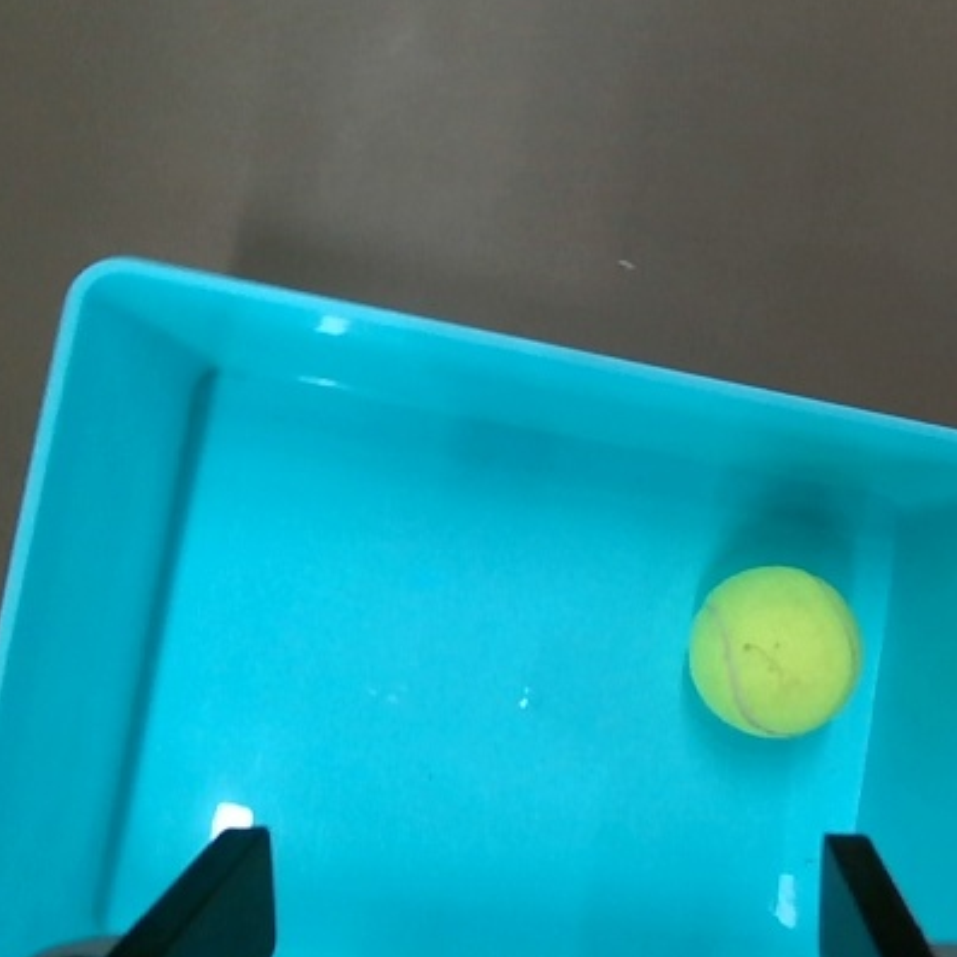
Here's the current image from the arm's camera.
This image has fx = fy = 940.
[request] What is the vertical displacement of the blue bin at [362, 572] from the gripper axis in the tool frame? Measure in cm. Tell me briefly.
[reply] Looks like 1.3 centimeters up.
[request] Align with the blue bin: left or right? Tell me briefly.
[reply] The blue bin? left.
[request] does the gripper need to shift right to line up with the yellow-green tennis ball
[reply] yes
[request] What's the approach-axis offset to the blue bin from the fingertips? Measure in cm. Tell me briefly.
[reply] Something like 20.9 centimeters.
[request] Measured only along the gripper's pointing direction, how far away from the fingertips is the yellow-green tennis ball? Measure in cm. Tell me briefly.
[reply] Estimated 17.4 centimeters.
